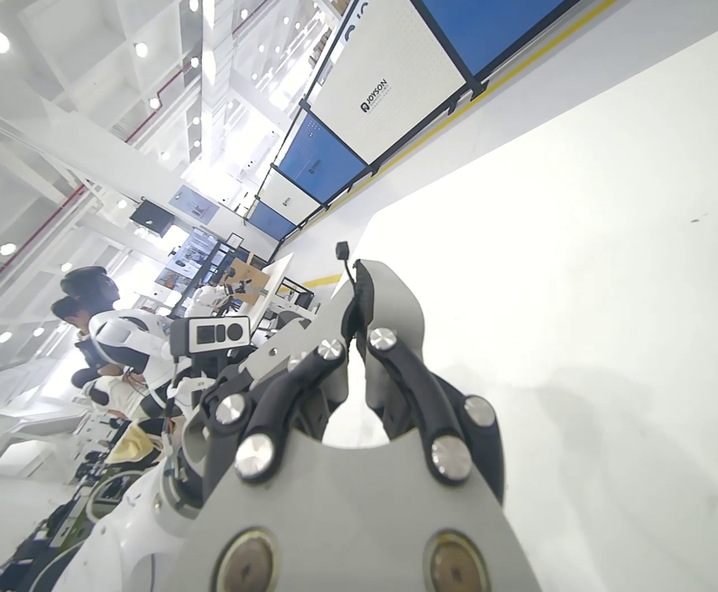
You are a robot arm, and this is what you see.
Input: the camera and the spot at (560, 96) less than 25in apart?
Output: No
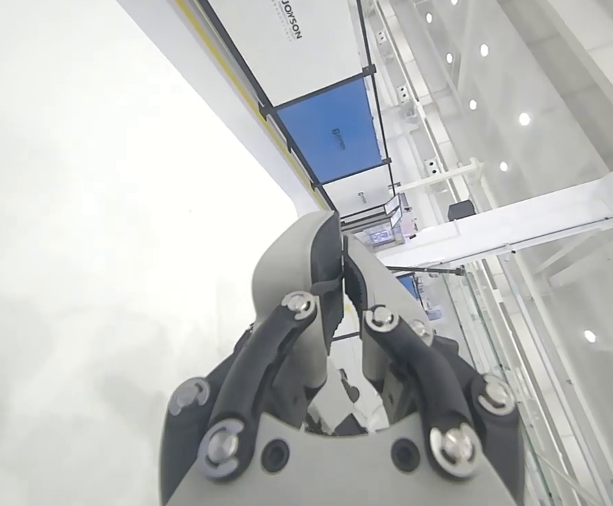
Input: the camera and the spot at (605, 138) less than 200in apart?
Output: Yes
